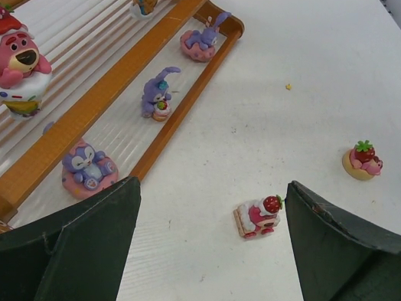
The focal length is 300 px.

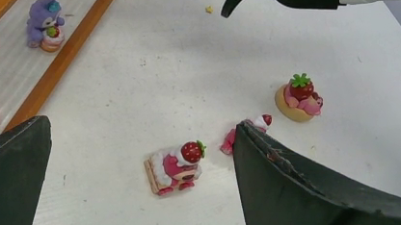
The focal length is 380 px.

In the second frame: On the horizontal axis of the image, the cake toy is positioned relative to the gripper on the right.
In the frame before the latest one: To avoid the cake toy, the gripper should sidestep left.
